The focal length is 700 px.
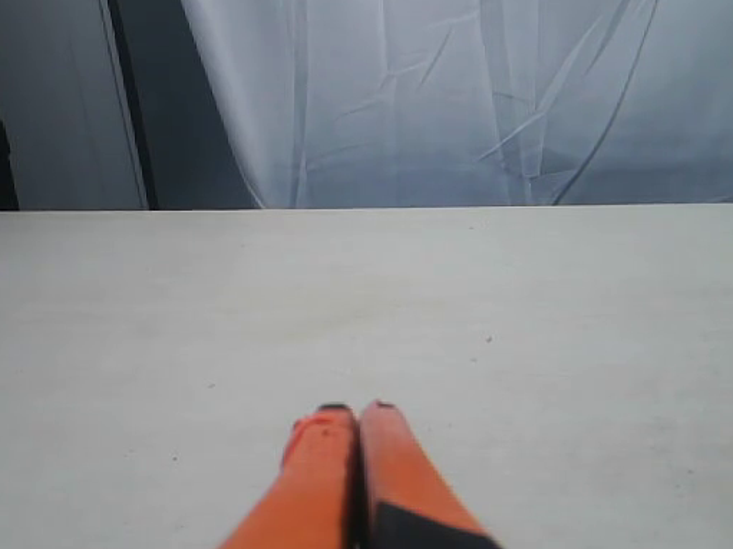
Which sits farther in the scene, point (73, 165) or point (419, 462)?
point (73, 165)

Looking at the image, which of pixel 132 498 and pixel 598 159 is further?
pixel 598 159

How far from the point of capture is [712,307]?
52.0 centimetres

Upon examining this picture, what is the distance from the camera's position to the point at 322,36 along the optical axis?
69.5 cm

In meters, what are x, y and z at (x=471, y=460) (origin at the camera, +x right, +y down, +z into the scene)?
(0.057, 0.101, 0.388)

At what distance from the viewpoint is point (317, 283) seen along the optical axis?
1.849 ft

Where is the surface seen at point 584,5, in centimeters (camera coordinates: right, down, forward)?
(20.5, -25.4, 67.2)

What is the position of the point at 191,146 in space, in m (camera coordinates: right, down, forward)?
(-0.251, -0.183, 1.008)

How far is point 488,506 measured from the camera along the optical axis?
1.181 ft

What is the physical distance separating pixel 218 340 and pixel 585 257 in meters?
0.31

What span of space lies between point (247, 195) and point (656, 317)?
0.44 meters

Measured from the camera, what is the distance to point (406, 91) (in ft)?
2.37

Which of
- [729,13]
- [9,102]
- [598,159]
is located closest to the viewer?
[729,13]

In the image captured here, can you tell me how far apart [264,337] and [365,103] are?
0.33 meters

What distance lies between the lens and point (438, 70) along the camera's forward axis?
0.71 metres

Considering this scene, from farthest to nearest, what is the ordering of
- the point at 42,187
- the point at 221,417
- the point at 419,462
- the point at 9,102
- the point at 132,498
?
the point at 42,187, the point at 9,102, the point at 221,417, the point at 132,498, the point at 419,462

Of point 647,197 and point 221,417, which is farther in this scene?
point 647,197

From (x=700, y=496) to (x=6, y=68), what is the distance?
3.080 ft

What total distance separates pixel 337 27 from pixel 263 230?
0.21 metres

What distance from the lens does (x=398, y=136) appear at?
0.74 m

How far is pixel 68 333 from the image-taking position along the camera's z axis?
19.92 inches

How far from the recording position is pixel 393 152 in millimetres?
753

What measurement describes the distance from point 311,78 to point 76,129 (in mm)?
438
